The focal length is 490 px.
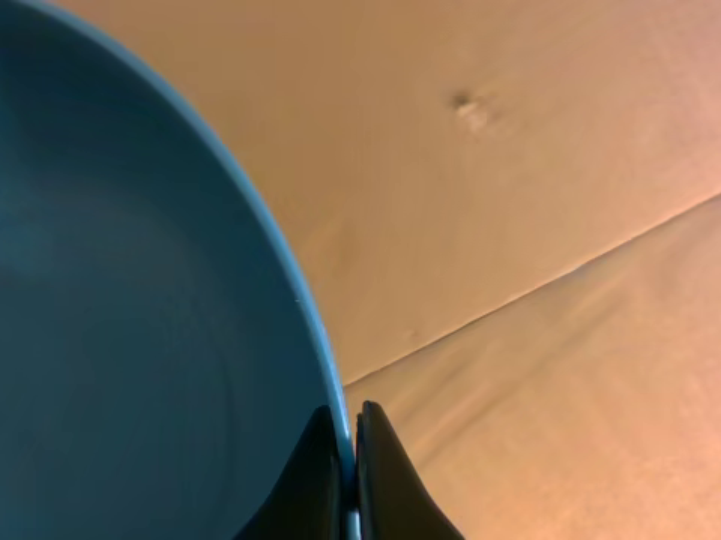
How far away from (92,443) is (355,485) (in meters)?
0.10

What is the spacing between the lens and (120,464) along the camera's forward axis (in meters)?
0.14

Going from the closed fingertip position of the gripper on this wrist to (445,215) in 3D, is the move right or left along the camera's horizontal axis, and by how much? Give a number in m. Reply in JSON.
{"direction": "right", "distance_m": 0.053}

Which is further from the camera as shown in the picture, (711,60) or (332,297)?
(332,297)

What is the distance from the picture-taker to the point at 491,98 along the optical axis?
257 millimetres

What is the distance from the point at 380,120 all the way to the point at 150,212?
168 millimetres

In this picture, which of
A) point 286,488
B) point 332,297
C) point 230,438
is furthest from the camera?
point 332,297

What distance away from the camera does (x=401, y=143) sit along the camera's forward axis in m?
0.27

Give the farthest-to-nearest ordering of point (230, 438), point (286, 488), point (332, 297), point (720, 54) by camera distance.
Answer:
point (332, 297)
point (720, 54)
point (230, 438)
point (286, 488)

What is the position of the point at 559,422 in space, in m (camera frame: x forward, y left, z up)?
(0.326, -0.131, -0.100)

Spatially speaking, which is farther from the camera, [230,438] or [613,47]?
[613,47]

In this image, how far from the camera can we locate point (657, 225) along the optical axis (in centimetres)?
27.0

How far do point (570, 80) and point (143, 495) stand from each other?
258 millimetres

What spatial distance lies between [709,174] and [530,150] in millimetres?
90

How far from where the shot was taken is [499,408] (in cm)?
33.0

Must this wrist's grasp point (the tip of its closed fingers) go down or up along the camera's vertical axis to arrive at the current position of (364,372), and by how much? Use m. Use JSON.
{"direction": "down", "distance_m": 0.036}

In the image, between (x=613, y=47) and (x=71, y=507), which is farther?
(x=613, y=47)

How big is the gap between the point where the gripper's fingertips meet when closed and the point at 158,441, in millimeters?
66

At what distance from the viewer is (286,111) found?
0.894 feet

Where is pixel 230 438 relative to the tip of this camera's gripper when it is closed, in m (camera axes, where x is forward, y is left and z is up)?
(0.034, 0.030, -0.011)

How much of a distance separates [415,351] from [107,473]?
0.708 ft

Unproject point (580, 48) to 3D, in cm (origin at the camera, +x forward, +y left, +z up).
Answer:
(24.4, -10.9, 11.0)

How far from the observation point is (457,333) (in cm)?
31.2

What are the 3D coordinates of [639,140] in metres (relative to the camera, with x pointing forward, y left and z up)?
(0.255, -0.143, 0.067)

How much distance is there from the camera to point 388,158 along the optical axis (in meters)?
0.28

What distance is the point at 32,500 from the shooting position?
136 millimetres

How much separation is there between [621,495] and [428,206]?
0.794 feet
